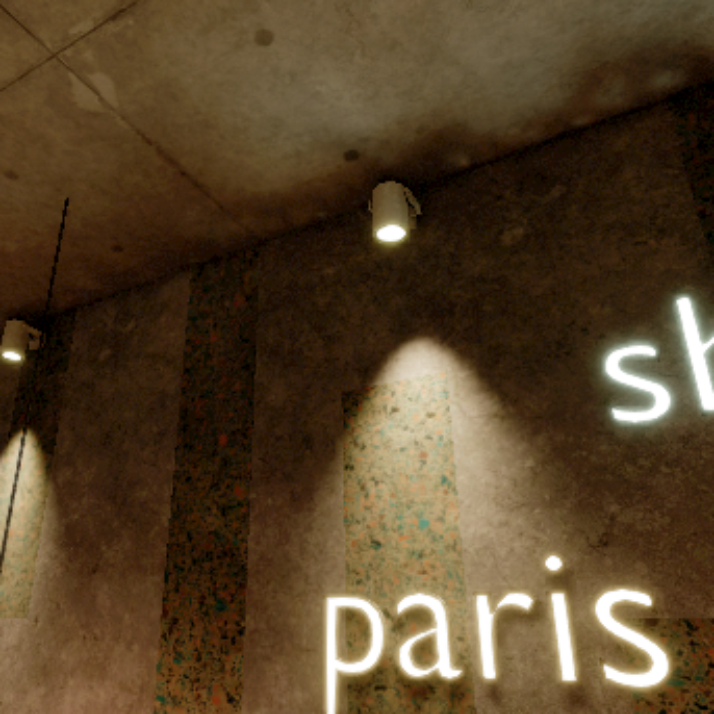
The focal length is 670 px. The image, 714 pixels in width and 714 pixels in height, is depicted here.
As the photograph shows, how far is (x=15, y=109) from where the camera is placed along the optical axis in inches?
108

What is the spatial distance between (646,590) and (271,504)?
5.02 ft

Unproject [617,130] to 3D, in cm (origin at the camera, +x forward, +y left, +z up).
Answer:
(307, -107, 96)

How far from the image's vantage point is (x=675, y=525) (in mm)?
2404

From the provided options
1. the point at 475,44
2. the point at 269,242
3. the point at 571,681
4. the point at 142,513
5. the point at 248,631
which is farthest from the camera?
the point at 269,242

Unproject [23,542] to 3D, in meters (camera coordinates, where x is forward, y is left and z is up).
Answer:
(3.72, 2.01, -1.12)

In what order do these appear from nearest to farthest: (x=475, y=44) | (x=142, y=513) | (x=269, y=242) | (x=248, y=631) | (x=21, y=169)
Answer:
(x=475, y=44)
(x=248, y=631)
(x=21, y=169)
(x=142, y=513)
(x=269, y=242)

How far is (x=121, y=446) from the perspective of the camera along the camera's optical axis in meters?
3.66

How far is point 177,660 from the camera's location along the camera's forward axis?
9.79ft

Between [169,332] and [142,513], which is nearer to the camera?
[142,513]

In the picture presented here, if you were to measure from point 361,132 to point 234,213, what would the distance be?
2.77ft

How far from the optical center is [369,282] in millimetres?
3337

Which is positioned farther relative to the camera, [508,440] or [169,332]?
[169,332]

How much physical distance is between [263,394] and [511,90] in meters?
1.75

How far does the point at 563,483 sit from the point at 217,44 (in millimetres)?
2115

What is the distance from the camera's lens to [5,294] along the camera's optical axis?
162 inches

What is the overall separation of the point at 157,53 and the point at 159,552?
2.32m

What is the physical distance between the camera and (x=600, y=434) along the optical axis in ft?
8.58

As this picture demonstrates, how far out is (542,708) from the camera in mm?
2344

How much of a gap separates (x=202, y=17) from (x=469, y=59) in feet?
3.41

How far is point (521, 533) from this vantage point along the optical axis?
259 centimetres

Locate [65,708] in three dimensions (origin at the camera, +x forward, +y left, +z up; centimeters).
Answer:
(315, 148, -179)

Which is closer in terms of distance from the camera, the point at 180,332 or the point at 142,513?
the point at 142,513
